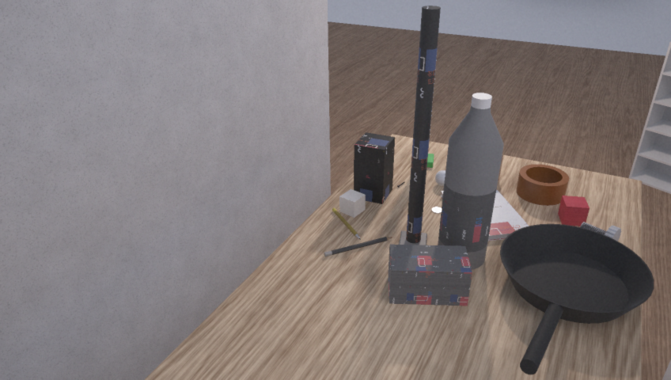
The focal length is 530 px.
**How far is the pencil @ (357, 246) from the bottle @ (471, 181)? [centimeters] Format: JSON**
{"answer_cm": 26.1}

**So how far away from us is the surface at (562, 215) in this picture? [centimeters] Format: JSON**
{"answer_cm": 106.4}

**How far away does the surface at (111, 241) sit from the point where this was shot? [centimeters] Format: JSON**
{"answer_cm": 90.0}

